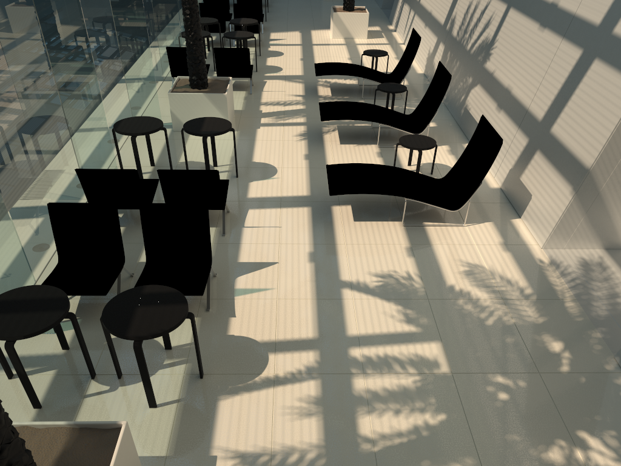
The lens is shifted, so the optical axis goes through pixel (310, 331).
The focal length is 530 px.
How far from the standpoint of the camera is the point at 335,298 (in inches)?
226

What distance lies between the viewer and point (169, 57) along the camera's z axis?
10.6 m

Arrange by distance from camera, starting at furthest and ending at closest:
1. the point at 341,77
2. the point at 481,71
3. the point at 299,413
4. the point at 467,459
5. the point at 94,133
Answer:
the point at 341,77
the point at 481,71
the point at 94,133
the point at 299,413
the point at 467,459

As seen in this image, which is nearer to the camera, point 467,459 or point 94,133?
point 467,459

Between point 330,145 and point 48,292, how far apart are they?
5935 mm

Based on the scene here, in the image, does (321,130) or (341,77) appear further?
(341,77)

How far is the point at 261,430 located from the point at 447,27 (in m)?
10.7

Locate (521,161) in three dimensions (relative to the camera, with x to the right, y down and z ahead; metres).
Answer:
(2.96, -2.38, 7.40)

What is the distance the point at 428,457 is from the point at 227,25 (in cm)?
1613

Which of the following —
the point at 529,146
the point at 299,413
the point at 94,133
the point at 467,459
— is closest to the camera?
the point at 467,459

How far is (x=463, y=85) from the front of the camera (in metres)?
9.96

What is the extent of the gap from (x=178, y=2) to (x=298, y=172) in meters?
8.15

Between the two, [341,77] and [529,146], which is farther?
[341,77]

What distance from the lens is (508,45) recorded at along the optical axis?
8403 millimetres

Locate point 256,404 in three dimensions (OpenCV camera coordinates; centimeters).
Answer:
(-46, 63, 456)

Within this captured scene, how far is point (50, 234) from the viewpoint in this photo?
6189 millimetres

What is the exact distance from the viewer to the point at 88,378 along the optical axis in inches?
187

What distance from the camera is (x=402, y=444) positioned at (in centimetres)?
427

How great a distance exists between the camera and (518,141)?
7.60 metres

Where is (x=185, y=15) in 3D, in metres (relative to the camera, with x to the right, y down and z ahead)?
(-2.02, -5.12, 8.57)

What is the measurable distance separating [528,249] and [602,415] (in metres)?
2.70

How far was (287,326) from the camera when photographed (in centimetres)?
537

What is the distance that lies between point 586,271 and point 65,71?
6.59 metres
